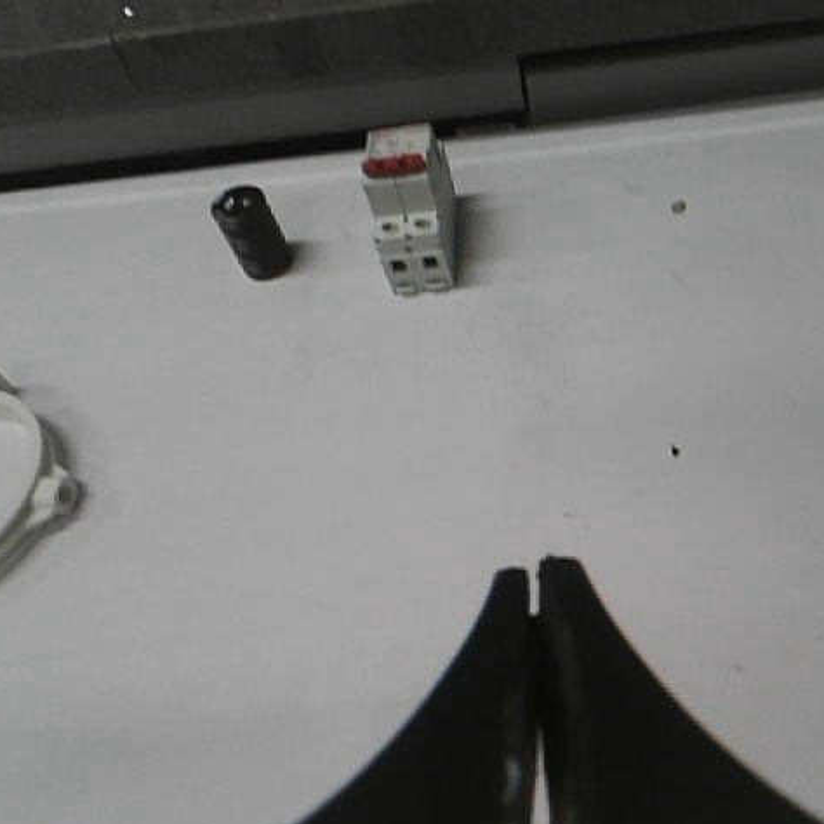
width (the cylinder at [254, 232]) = 30 mm
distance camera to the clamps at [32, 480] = 408 mm
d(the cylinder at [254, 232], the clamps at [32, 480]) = 170 mm
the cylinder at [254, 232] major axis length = 55 mm
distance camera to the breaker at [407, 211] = 454 mm
